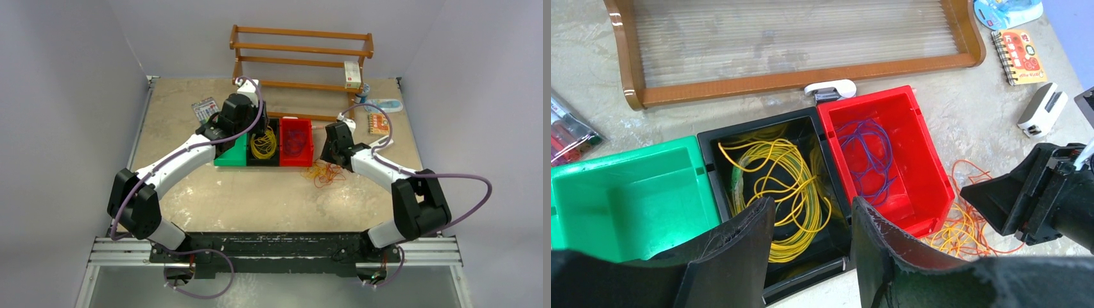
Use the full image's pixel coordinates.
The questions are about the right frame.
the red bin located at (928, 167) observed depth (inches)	12.6
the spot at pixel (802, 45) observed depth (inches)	15.4
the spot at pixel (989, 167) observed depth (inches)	16.7
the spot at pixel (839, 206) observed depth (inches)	10.8
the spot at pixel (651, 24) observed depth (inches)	13.7
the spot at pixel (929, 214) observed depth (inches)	13.5
